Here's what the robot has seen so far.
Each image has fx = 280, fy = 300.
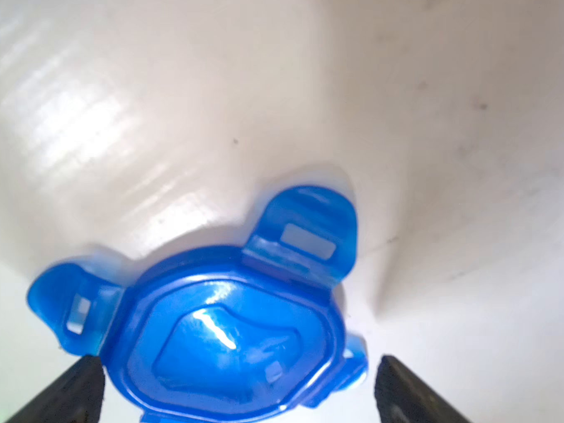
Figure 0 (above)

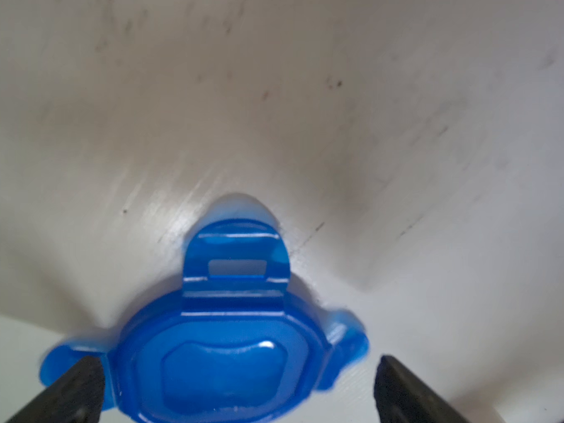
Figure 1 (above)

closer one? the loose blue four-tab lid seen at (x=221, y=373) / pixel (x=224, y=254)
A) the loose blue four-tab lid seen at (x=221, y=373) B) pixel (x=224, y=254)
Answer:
B
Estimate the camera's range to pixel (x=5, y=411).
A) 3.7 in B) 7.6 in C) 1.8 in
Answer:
A
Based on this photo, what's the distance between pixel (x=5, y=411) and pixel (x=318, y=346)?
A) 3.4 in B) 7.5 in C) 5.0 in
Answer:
C
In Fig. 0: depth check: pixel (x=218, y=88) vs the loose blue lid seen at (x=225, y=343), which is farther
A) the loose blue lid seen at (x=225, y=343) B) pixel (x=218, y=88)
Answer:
A
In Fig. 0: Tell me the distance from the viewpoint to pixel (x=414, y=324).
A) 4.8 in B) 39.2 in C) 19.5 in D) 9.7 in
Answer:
A
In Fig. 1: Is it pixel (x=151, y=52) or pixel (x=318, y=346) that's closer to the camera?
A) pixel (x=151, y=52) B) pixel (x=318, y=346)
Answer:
A
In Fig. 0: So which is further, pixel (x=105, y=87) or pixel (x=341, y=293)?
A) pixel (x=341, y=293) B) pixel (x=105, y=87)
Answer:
A
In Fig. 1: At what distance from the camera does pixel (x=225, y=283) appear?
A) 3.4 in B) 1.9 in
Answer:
A
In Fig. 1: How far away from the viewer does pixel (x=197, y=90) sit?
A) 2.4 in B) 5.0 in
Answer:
A
